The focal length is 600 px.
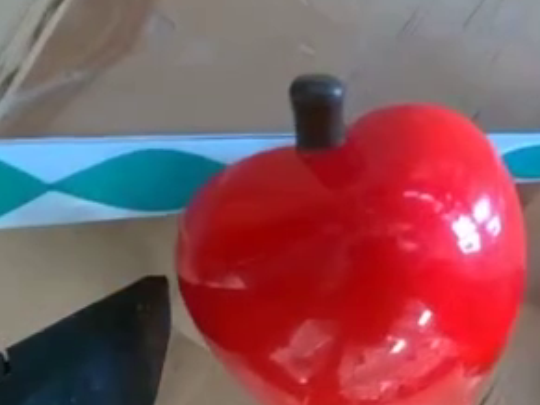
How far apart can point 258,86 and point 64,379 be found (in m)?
0.06

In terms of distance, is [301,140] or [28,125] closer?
[301,140]

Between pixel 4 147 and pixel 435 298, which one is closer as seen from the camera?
pixel 435 298

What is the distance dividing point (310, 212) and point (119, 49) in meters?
0.05

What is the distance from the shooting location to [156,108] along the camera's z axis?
0.11 m

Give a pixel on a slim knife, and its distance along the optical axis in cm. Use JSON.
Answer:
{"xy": [88, 182], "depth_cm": 10.2}

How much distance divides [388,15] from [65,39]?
0.187ft

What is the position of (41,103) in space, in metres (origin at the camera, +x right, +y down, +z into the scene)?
(-0.040, -0.018, 0.111)

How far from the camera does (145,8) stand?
106 millimetres

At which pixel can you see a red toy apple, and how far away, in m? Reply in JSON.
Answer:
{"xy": [347, 275], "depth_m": 0.081}

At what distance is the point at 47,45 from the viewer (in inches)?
4.29

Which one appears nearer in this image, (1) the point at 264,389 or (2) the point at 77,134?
(1) the point at 264,389

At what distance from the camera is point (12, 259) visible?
0.379 ft

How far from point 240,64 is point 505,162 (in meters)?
0.05

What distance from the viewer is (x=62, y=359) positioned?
2.89 inches

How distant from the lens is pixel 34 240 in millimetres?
115

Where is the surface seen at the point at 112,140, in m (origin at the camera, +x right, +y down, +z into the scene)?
(-0.026, -0.010, 0.103)

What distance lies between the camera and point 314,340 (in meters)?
0.08

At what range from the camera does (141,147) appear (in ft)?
0.33
